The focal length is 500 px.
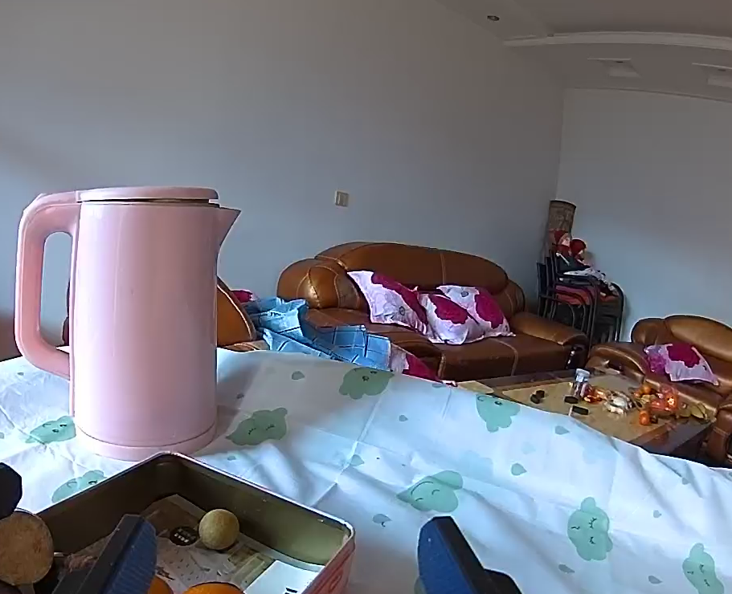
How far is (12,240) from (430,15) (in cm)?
316.1

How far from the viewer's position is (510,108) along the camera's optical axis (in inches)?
157.40

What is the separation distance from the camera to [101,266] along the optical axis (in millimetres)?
351

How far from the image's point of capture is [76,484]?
307 millimetres

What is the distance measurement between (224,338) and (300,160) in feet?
5.962

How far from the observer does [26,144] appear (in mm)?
1874

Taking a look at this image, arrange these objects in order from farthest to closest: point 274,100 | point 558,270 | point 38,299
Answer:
point 558,270 → point 274,100 → point 38,299

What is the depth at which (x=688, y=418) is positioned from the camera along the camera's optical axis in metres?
1.868

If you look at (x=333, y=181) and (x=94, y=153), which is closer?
(x=94, y=153)

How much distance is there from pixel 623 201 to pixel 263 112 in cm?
323.3

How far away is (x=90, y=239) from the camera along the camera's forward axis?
1.151 feet

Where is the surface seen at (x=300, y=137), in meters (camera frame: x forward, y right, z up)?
(2.829, -0.354, 0.961)

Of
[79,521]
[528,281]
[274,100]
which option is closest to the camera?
[79,521]

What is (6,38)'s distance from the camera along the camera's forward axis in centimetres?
169.2

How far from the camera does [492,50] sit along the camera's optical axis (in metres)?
3.758

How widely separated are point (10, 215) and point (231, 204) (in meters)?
1.181

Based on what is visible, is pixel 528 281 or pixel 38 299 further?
pixel 528 281

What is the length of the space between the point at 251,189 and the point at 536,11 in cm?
262.0

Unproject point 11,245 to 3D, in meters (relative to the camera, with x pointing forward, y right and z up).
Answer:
(1.904, -1.644, 0.330)

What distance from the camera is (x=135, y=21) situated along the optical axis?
6.861ft

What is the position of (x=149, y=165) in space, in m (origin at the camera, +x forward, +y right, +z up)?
(2.295, -1.065, 0.713)

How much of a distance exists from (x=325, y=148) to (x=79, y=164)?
1.443 metres

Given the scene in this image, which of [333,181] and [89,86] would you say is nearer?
[89,86]
